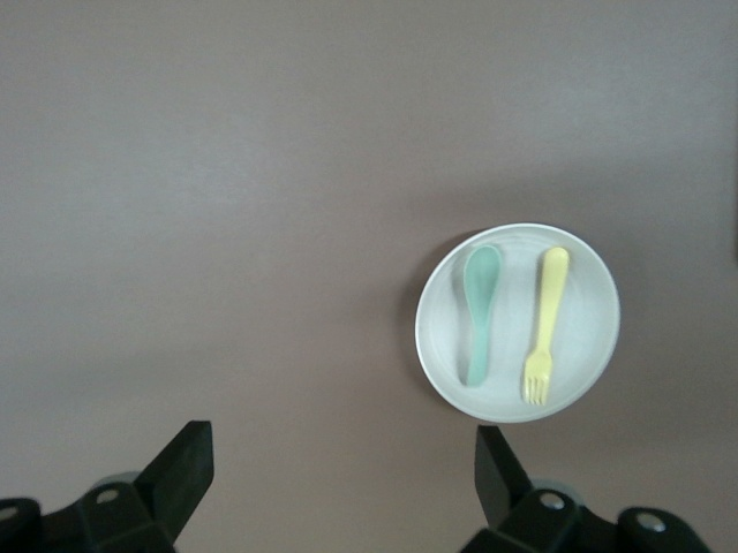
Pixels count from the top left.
Operator: Estimate, in the real 3D scene, the distance from the spot at 502,27 to the spot at 540,277.
1: 0.233 m
2: 0.530 m
3: 0.352 m
Robot: 1
Operator: I'd like to know the distance between the spot at 226,339 and the spot at 663,216.
1: 0.448 m
2: 0.950 m
Robot: 1
Operator: How far apart, point to point, are the spot at 298,20 and the spot at 233,201?
1: 0.098 m
2: 0.057 m
3: 0.169 m
4: 0.289 m
Robot: 3
Operator: What's the camera depth reading for the spot at 660,469?
1: 0.492 m
2: 0.851 m
Robot: 1
Operator: Along the viewing direction, how far away is the spot at 540,277?
1: 0.963 m
2: 0.443 m
3: 2.092 m
4: 4.546 m
Robot: 2
Operator: Depth of the spot at 502,27 from the viewer?
1: 0.204 m
2: 0.395 m
3: 0.105 m
Robot: 2
Operator: Please tell me the depth of the spot at 663,216 as seen from the camera.
1: 0.211 m
2: 0.436 m
Robot: 2
